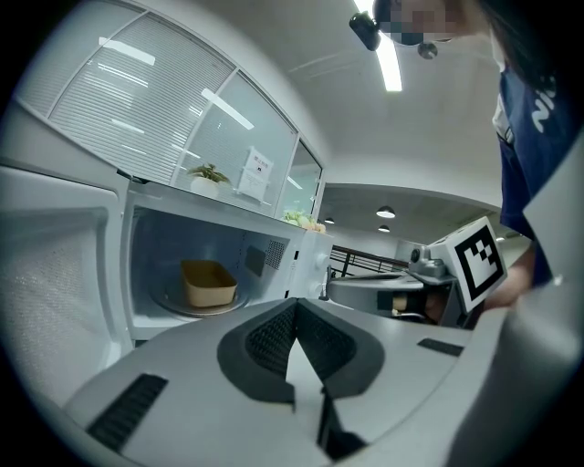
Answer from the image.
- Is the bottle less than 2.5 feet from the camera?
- Not in frame
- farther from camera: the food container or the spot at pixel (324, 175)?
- The spot at pixel (324, 175)
